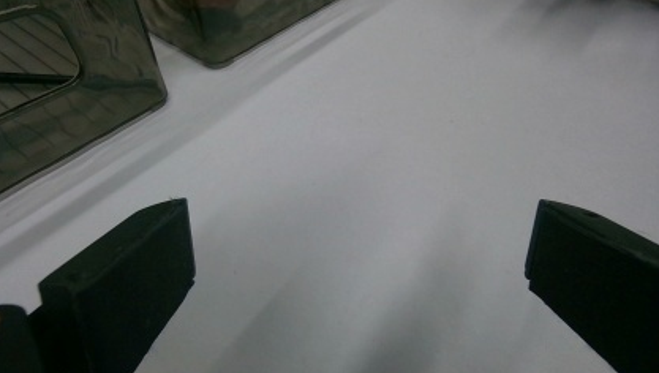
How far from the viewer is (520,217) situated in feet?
0.51

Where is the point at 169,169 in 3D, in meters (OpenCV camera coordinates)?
(-0.074, -0.008, 0.159)

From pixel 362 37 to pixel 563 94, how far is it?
0.14 m

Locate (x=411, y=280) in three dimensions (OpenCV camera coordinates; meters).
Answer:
(0.032, 0.037, 0.133)

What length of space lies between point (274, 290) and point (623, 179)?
0.18 metres

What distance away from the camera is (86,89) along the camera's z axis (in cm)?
14.7

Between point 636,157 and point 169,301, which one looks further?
point 636,157

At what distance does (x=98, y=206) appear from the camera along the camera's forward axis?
0.473ft

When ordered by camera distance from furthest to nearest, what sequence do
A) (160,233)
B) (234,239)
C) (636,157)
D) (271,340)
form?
(636,157) > (234,239) > (271,340) > (160,233)

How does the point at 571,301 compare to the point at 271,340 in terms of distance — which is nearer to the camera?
the point at 571,301

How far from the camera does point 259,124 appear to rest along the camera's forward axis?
18.1 cm

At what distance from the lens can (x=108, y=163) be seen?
0.16 meters

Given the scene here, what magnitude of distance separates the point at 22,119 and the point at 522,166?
22.4cm

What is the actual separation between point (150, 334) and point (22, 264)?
0.10 m

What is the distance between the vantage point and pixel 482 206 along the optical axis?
0.16 metres

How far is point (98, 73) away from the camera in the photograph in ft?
0.49

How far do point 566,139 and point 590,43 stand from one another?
123 millimetres

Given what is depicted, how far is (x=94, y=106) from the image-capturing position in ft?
0.51

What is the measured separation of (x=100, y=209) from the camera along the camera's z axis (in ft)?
0.47

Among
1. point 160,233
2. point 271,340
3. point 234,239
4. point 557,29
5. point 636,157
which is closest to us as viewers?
point 160,233

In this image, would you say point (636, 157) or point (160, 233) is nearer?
point (160, 233)

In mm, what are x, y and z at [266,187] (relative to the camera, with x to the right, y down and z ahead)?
(-29, 0, 156)

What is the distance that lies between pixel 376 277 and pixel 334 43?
167 mm
